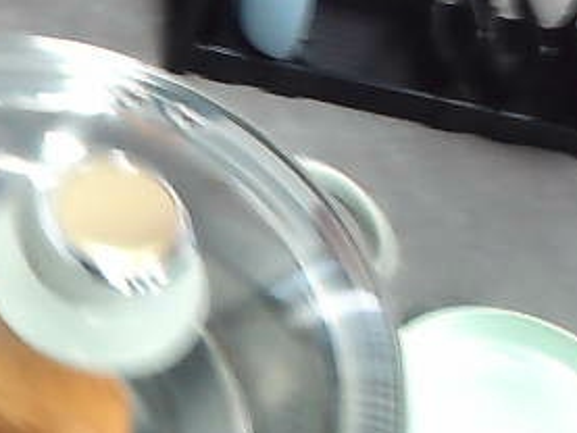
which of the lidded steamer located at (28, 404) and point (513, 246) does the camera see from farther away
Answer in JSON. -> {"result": "point (513, 246)"}
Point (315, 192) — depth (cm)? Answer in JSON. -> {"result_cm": 39}
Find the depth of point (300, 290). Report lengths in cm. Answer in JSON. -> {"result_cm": 39}
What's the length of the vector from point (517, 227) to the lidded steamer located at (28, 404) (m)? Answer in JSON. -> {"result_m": 0.41}
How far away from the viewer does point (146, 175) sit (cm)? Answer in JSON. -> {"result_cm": 28}
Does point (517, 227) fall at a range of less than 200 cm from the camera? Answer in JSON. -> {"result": true}
